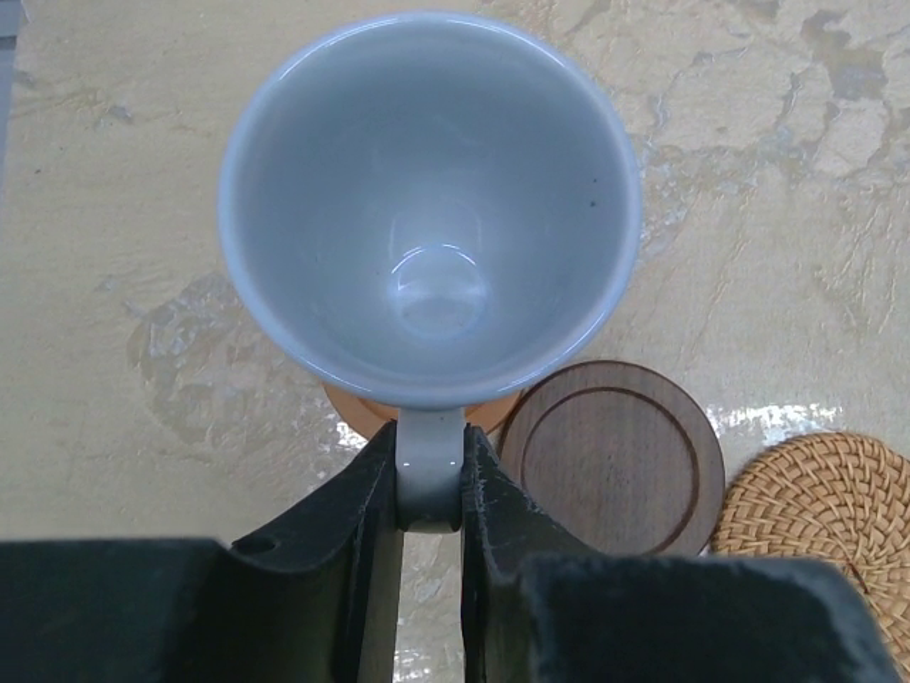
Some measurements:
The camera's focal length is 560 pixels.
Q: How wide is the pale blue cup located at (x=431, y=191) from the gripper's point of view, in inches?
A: 3.2 in.
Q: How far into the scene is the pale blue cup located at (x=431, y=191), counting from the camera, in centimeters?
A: 15.0 cm.
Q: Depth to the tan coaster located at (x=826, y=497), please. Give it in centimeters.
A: 21.3 cm.
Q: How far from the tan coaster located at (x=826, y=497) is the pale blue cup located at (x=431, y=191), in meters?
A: 0.191 m.
